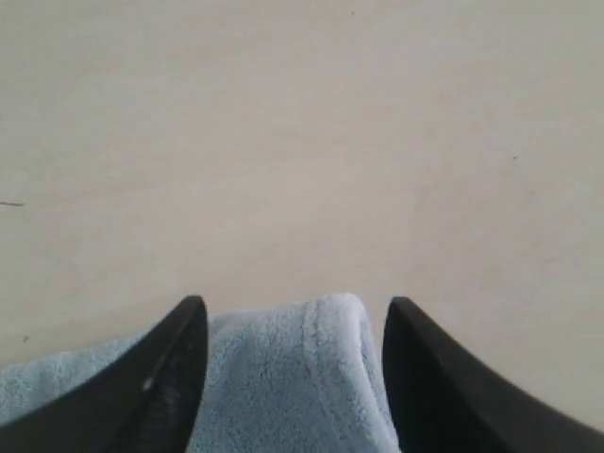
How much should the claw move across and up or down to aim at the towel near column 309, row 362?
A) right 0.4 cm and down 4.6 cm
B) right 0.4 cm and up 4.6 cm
A) right 0.4 cm and down 4.6 cm
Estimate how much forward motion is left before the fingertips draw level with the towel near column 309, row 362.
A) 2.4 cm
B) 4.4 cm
B) 4.4 cm
